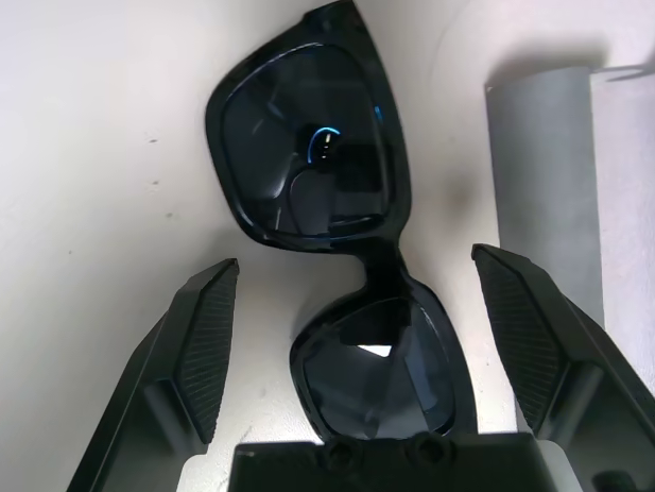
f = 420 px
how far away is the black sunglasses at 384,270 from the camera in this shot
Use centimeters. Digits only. 13.6
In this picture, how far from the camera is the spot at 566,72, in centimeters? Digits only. 13.3
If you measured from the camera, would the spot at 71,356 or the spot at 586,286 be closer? spot at 71,356
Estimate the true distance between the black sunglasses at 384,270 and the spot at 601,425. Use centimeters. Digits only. 7.4
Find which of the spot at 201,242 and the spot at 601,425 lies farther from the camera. spot at 201,242
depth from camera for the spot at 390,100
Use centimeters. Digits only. 12.6
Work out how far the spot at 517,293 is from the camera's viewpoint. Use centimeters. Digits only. 9.7
